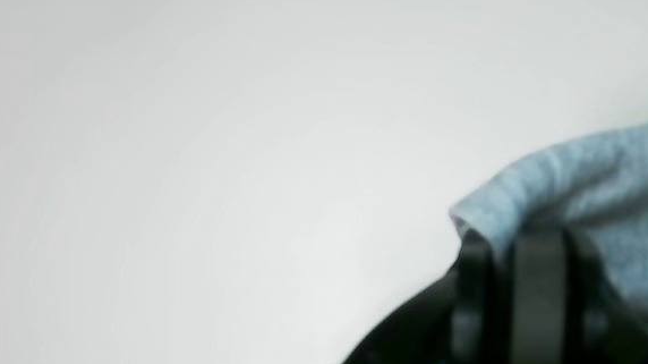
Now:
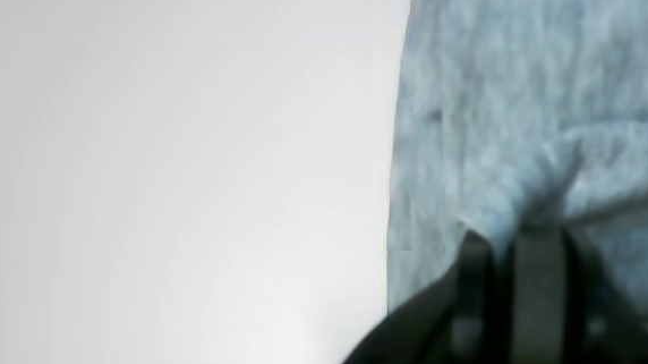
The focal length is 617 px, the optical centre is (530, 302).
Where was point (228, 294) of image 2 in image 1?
out of view
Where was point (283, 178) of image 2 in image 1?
out of view
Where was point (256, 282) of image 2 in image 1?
out of view
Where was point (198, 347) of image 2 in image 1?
out of view
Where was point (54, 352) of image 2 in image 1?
out of view
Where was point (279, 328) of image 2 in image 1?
out of view
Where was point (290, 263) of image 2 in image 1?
out of view
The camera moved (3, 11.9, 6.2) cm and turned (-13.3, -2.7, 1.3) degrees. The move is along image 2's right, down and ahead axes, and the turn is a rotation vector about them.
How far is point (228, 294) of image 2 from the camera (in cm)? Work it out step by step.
Match in image 1: out of view, so can't triangulate
Depth ≈ 15.1 cm
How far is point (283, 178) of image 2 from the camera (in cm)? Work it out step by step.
Match in image 1: out of view, so can't triangulate
Depth ≈ 14.7 cm
